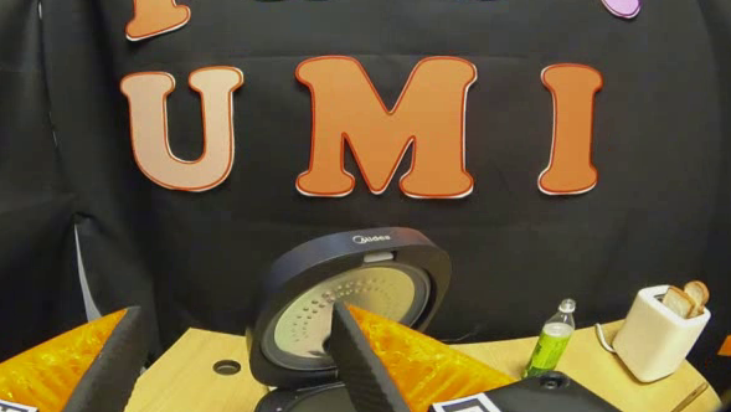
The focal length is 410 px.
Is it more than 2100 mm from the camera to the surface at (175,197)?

no

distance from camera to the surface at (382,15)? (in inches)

Around 29.5 in.

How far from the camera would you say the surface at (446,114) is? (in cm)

About 78.8 cm from the camera.

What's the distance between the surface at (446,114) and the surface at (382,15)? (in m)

~0.267 m

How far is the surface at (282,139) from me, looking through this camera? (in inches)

The camera is 32.2 in from the surface at (282,139).

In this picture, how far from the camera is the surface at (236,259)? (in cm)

90.3 cm.

